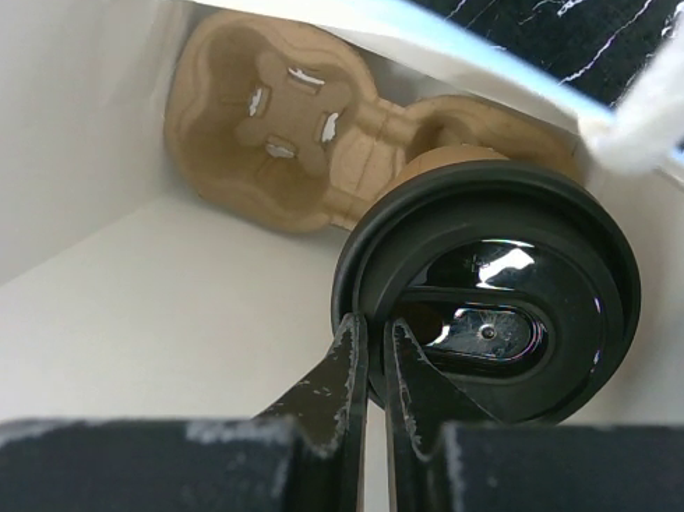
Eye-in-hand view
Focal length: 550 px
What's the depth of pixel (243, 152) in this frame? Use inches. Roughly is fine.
About 13 inches from the camera.
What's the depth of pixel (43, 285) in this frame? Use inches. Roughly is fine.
About 9 inches from the camera.
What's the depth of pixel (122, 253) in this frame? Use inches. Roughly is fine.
About 10 inches from the camera.
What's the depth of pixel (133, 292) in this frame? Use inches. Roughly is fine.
About 9 inches from the camera.
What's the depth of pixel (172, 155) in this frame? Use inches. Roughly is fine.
About 12 inches from the camera.
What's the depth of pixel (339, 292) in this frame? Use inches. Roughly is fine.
About 6 inches from the camera.
